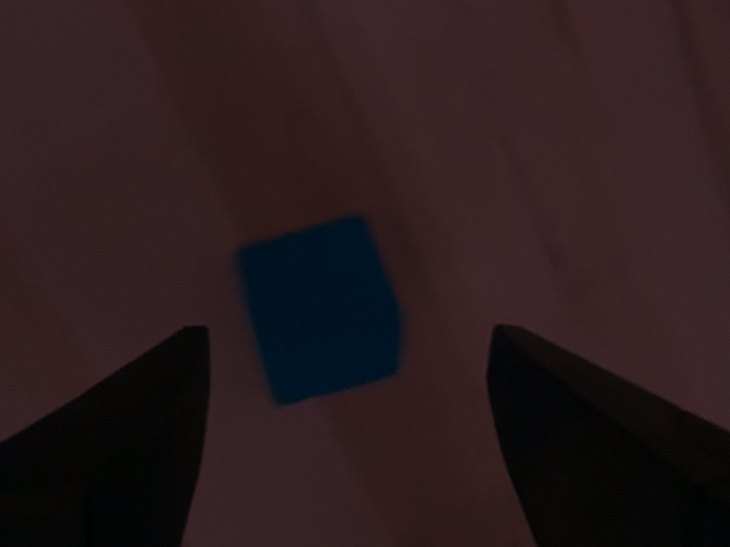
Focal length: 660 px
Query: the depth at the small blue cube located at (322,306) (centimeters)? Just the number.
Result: 14.5
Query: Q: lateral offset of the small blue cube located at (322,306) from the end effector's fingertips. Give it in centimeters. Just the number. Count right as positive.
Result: -0.3
